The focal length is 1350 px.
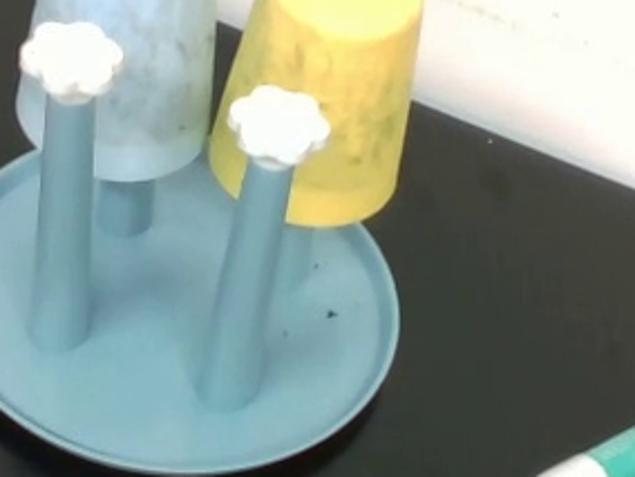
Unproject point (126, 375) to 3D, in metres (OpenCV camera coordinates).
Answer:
(-0.072, 0.051, 0.504)

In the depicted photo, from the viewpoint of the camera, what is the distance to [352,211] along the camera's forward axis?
506 millimetres

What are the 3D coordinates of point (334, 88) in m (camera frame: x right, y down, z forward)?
(0.006, -0.051, 0.469)

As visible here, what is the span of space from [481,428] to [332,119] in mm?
140

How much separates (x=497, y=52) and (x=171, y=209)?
18.1cm

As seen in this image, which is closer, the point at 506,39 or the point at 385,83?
the point at 385,83

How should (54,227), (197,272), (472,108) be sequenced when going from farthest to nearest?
(472,108) → (197,272) → (54,227)

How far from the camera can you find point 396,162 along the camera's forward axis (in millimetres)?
516

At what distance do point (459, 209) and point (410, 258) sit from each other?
0.140ft

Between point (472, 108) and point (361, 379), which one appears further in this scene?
point (472, 108)

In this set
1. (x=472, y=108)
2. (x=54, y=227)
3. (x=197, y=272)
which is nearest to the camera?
(x=54, y=227)

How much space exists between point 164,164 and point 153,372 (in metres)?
0.078

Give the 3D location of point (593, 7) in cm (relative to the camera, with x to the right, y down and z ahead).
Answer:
(12.1, -10.0, 61.7)

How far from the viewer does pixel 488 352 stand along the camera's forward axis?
0.558 m

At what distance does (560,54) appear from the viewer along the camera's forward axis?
25.08 inches

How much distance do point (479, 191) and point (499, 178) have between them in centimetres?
1.5

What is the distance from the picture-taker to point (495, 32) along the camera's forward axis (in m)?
0.641

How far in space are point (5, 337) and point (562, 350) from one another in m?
0.229

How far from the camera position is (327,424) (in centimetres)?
50.4

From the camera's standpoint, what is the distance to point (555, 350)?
0.567 meters

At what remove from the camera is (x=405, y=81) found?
491mm

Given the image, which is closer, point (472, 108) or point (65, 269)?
point (65, 269)

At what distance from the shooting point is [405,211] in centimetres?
60.5
